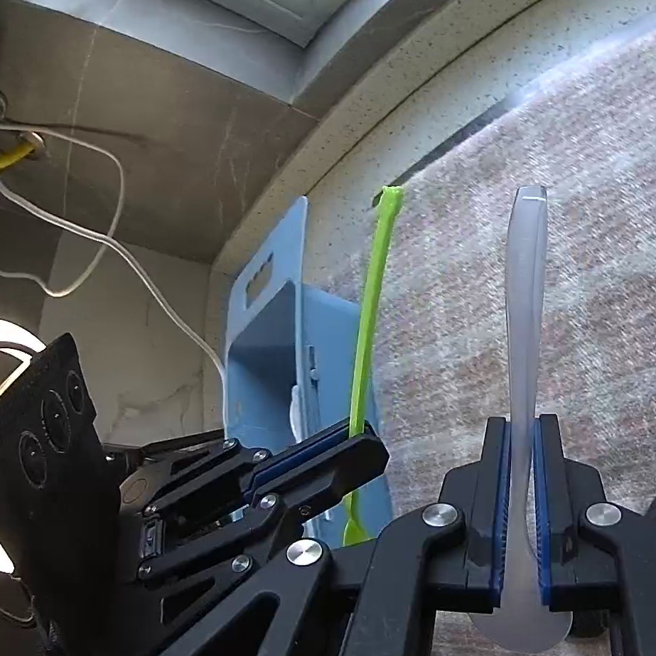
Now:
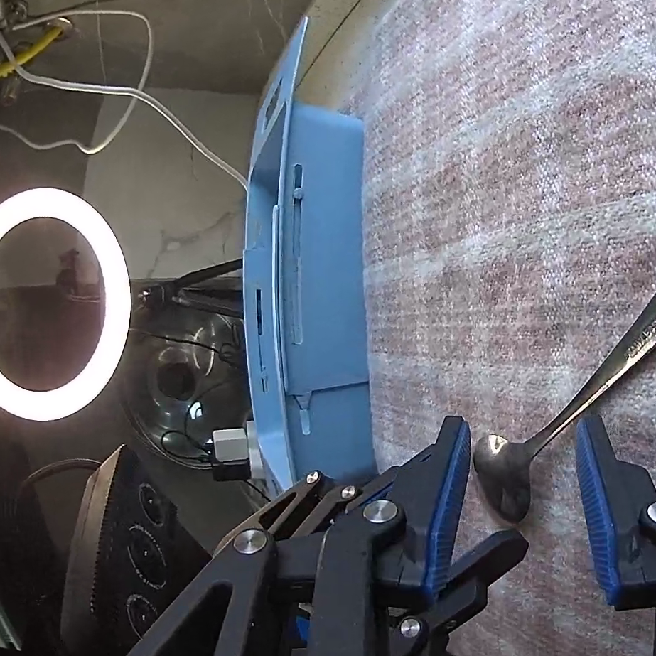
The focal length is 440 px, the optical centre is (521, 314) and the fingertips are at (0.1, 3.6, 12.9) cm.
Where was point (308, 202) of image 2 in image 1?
[323, 385]
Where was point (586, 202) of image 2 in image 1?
[627, 372]
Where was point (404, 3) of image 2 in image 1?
[404, 193]
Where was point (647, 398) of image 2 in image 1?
out of view
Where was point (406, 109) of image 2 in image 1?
[423, 299]
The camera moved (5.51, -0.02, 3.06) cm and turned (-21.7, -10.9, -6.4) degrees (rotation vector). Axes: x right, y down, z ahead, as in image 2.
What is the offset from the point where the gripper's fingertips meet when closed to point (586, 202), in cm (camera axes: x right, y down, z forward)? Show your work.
In image 1: (627, 372)
Lens distortion: small
With the camera's turn undone = (627, 372) rotated by (21.7, 10.9, 6.4) degrees = (726, 219)
Disparity in x = 726 − 586 = 140 px
Pixels from centre = 726 − 521 = 205 px
Depth = (focal length × move right − pixels from centre × move ahead) / disparity = (440 × 5.51 − 205 × 3.06) / 140 = (2424.4 − 627.3) / 140 = 1797.1 / 140 = 12.8 cm
Right of the camera = (x − centre x) × depth / focal length = (586 − 521) × 12.8 / 440 = 1.9 cm
Down from the camera = (y − centre y) × depth / focal length = (202 − 314) × 12.8 / 440 = -3.3 cm
From the fingertips = (right, down, depth) − fingertips = (1.9, -3.3, 12.8) − (0.1, 3.6, 12.9) = (1.8, -6.9, -0.1) cm
Between the fingers? no
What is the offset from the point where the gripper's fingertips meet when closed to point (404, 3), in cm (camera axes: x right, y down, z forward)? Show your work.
In image 1: (404, 193)
Lens distortion: too large to triangulate
Estimated depth ≈ 19.8 cm
Right of the camera ≈ -6.7 cm
Down from the camera ≈ -17.8 cm
From the fingertips = (right, down, depth) − fingertips = (-6.7, -17.8, 19.8) − (0.1, 3.6, 12.9) = (-6.8, -21.4, 6.9) cm
Between the fingers? no
